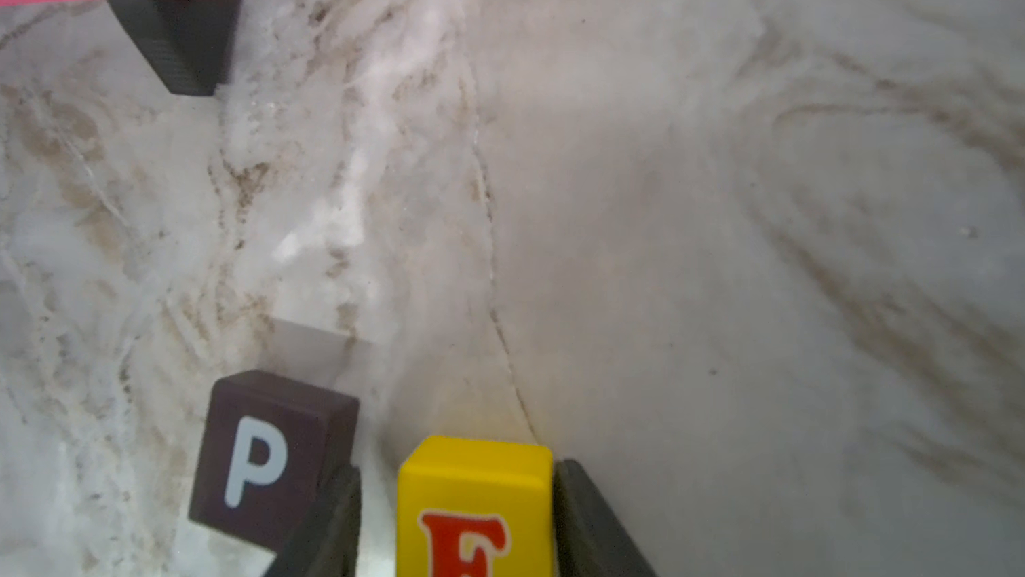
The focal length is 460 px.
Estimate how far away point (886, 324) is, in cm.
8.8
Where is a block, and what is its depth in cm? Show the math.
Location: (474, 508)
Opposite edges: (397, 536), (552, 536)
Span in pixels = 552 - 397 = 155 px
Actual span ≈ 2.8 cm
Depth = focal length · actual span / span in pixels = 460 · 2.8 / 155 = 8.3 cm
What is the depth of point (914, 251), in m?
0.09
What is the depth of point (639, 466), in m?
0.10
